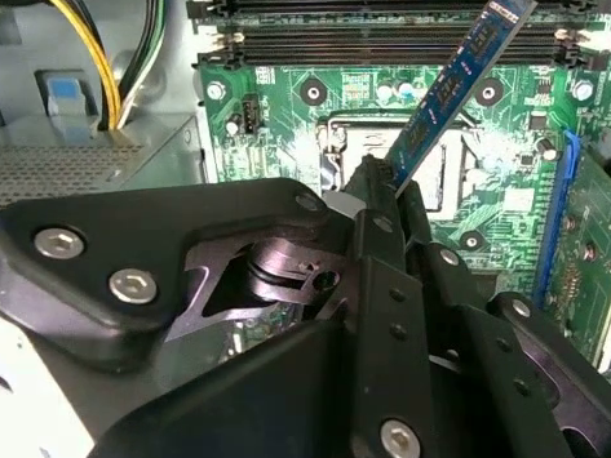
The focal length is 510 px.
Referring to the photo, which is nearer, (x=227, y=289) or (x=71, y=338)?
(x=71, y=338)

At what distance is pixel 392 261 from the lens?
111mm

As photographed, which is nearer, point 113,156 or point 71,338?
point 71,338

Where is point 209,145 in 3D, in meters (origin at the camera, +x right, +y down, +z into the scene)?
(-0.046, -0.041, 0.256)

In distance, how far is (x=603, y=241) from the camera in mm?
180

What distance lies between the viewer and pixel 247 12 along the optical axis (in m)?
0.206

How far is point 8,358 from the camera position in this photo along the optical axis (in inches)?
3.05

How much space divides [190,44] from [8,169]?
0.091 m

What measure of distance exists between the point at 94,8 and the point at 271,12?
8.5cm

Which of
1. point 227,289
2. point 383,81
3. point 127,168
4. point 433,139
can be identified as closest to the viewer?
point 227,289

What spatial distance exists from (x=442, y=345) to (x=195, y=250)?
0.054 m

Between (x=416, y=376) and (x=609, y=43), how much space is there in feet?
0.544

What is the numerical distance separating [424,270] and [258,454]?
71mm

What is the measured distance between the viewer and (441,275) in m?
0.118

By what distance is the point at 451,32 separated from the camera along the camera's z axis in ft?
0.656

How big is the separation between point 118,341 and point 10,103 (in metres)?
0.239

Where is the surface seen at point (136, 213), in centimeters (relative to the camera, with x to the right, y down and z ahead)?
(-2.8, -0.3, 8.8)

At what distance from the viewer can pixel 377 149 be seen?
0.228m

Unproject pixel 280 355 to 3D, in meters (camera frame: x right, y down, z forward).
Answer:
(-0.004, 0.020, 0.080)

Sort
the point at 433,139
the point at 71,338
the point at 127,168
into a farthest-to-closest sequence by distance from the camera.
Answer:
1. the point at 127,168
2. the point at 433,139
3. the point at 71,338

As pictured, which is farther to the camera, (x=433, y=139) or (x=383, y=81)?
(x=383, y=81)

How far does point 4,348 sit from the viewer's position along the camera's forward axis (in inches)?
3.05

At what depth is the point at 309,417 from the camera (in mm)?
71
